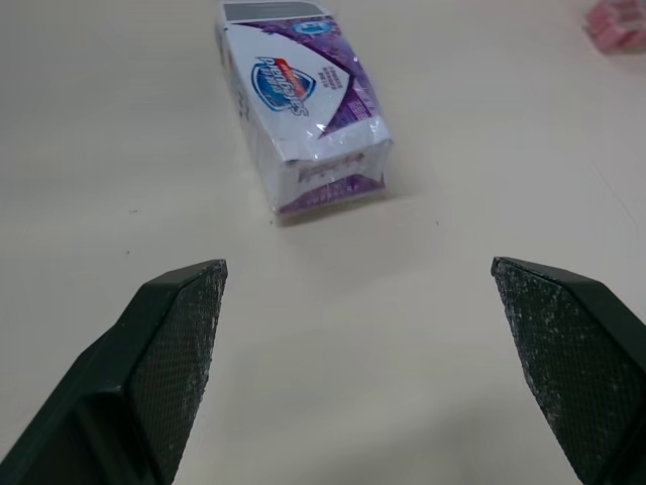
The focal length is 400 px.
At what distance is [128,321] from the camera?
2.58 inches

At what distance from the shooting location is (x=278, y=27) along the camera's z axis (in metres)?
0.197

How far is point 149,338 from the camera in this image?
0.204 feet

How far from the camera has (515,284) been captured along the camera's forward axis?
9.3 centimetres

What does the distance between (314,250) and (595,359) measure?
0.419ft

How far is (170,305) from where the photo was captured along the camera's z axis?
6.9cm

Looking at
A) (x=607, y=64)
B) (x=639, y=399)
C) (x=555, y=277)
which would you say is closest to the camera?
(x=639, y=399)

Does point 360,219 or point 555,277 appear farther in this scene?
point 360,219

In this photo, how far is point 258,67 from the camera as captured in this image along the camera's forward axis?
0.182 meters

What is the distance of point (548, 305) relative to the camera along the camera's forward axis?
7.9 centimetres

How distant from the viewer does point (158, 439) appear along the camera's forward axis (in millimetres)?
64

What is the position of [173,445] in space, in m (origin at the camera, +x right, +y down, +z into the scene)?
(-0.027, 0.037, 0.070)

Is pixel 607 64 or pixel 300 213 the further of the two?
pixel 607 64

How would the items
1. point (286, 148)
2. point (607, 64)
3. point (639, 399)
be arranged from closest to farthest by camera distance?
point (639, 399), point (286, 148), point (607, 64)

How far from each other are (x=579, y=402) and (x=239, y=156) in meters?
0.172

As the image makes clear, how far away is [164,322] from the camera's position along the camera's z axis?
0.066 meters

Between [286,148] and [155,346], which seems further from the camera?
[286,148]

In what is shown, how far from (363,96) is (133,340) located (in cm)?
15.6

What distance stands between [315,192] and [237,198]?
0.038 meters

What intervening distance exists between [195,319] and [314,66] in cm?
14.9

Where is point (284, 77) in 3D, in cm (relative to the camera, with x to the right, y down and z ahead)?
(-1.9, -7.7, 18.2)

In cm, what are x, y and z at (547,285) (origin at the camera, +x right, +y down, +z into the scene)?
(4.6, 0.9, 7.9)
